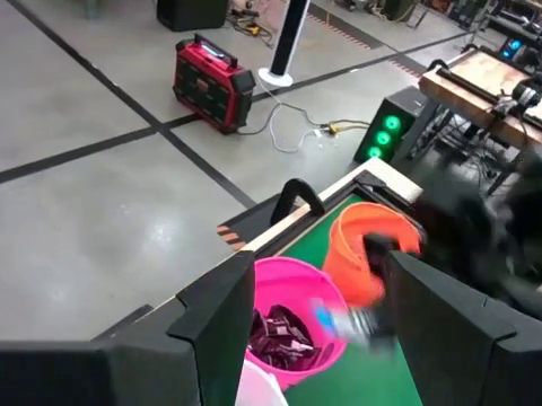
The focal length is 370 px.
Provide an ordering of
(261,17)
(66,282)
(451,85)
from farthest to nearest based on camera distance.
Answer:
(261,17)
(451,85)
(66,282)

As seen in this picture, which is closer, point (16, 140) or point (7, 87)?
point (16, 140)

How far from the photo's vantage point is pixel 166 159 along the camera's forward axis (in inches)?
78.50

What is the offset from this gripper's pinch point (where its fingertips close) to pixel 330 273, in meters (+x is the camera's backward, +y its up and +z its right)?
(-0.456, -0.090, 0.077)

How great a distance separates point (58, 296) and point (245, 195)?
0.954m

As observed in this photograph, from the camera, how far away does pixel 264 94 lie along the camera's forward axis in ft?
9.241

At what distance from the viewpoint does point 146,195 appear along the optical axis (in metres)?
1.773

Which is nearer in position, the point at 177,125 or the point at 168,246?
the point at 168,246

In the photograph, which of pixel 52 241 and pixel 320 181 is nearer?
pixel 52 241

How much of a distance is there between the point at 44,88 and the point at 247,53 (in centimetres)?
169.3

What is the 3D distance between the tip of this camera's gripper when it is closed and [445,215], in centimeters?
21.4

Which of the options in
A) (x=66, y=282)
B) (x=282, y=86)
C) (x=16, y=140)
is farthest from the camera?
(x=282, y=86)

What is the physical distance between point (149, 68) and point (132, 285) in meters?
1.787

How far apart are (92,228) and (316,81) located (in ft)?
7.669

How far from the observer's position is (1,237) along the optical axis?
1.437 m

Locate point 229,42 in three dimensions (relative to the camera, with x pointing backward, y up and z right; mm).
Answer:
(-3348, 1460, -369)

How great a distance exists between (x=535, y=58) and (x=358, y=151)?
1.175 meters

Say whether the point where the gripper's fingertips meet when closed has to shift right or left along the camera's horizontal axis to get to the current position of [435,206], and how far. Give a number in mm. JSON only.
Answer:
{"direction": "right", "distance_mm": 117}

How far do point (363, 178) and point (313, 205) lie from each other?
0.179 metres

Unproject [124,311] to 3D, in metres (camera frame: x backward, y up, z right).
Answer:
(-1.351, -0.396, -0.529)

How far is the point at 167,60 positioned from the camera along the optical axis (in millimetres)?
2793

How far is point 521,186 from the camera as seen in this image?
0.943 feet

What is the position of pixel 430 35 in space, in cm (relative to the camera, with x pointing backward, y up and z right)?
(-535.5, 252.0, 240.3)

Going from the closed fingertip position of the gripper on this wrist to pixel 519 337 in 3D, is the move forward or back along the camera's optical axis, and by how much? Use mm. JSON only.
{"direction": "back", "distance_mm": 52}

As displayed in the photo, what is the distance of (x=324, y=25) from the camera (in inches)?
176.11

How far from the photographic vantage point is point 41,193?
162.7 centimetres

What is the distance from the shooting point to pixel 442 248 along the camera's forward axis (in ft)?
0.954
